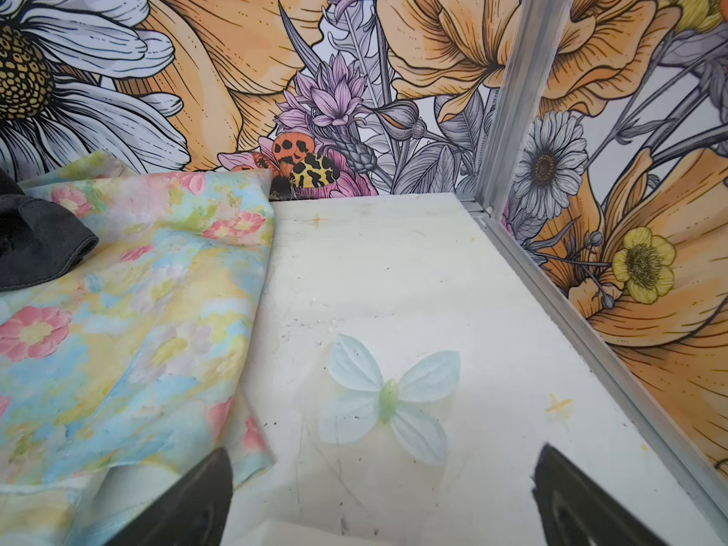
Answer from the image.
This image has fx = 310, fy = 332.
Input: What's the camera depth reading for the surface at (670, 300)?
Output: I'd estimate 24.6 centimeters.
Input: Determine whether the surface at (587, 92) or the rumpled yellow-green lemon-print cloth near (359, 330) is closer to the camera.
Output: I can't find the rumpled yellow-green lemon-print cloth in this picture.
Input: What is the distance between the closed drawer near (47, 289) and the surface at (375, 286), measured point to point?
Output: The camera can't see the closed drawer from here.
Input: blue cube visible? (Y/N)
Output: N
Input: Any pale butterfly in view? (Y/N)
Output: Y
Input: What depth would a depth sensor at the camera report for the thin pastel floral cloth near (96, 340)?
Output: Close to 24.2 centimeters.
